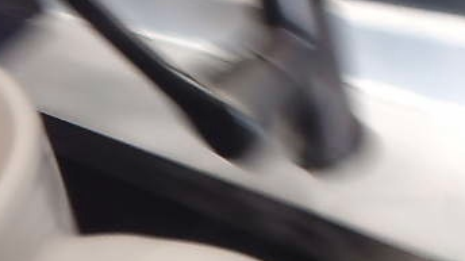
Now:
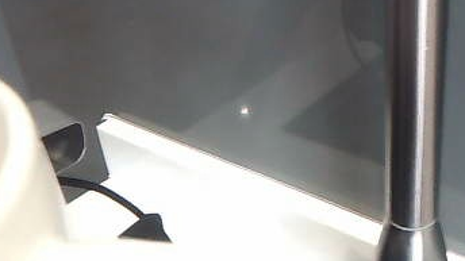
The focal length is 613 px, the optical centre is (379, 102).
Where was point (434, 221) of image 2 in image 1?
out of view
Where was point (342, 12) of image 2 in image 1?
out of view
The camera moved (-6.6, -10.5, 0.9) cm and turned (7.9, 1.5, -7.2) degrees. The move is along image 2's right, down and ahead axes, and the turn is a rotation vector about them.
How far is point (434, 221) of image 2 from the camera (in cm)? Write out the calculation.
Same point in image 1: out of view, so can't triangulate
Depth ≈ 28.1 cm
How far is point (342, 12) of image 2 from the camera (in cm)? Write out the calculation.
Same point in image 1: out of view, so can't triangulate
Depth ≈ 34.2 cm
